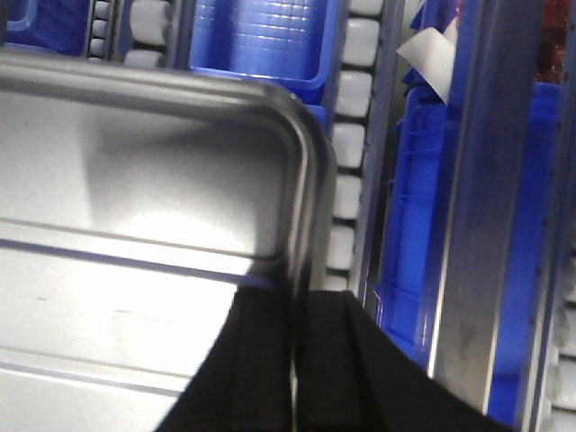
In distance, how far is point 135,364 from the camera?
0.14 metres

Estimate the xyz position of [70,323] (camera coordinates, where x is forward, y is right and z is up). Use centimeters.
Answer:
(13.5, -6.5, -3.7)

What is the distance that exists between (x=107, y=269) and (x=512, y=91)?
23.5 centimetres

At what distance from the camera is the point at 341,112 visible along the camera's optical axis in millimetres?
312

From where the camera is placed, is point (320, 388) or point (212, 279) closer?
point (320, 388)

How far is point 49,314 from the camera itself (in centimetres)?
13.5

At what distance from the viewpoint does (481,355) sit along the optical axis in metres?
0.26

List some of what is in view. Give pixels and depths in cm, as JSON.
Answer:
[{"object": "rollers", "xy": [358, 43], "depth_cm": 30.8}, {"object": "tray", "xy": [136, 226], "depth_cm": 12.9}]

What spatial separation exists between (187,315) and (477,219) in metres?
0.19

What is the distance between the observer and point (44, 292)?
0.13 m

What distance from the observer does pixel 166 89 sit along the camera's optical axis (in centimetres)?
11.8

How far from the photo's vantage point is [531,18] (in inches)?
9.95

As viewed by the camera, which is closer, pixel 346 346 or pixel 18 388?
pixel 346 346

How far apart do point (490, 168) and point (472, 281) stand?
0.217ft

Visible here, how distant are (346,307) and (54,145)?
0.09 m

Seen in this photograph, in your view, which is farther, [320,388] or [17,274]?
[17,274]

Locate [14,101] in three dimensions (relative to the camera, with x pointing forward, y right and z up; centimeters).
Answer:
(12.6, -7.7, 2.8)

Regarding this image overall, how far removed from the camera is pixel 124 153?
4.97 inches
